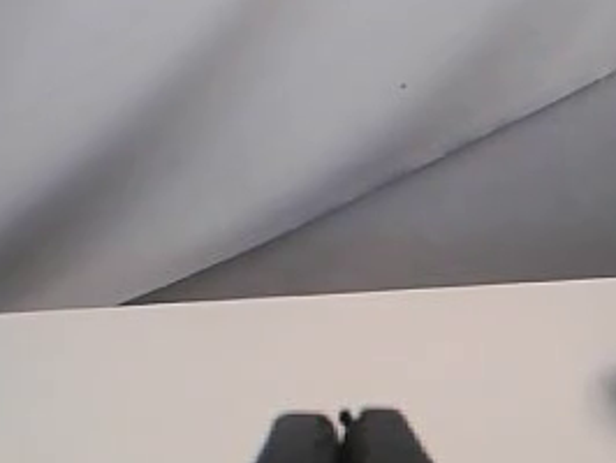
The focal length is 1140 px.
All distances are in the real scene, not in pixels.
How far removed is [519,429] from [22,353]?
0.707 feet

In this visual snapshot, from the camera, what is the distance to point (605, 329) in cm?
47.6

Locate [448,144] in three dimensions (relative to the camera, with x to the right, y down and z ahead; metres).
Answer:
(0.092, -0.057, 0.744)

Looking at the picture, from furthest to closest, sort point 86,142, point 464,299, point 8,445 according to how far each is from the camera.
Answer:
point 86,142, point 464,299, point 8,445

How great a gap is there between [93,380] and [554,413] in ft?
0.60

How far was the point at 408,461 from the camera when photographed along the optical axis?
104 mm

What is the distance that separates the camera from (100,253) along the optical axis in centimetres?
73.1

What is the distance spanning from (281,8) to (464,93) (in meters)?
0.13

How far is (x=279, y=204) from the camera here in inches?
29.11

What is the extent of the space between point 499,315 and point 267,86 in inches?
10.51

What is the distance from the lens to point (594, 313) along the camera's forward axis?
1.609 ft

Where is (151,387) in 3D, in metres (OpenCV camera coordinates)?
(-0.063, 0.063, 0.457)

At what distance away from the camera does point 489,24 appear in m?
0.71

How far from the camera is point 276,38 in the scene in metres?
0.69

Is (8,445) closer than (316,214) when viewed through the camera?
Yes

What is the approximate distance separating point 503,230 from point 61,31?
0.33 meters

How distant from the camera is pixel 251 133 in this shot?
71.3 centimetres

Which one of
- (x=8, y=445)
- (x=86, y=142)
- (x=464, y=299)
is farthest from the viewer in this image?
(x=86, y=142)

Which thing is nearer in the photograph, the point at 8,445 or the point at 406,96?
the point at 8,445

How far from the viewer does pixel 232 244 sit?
747mm

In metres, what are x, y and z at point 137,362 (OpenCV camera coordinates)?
(-0.071, 0.054, 0.475)

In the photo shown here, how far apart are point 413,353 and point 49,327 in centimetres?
16.4
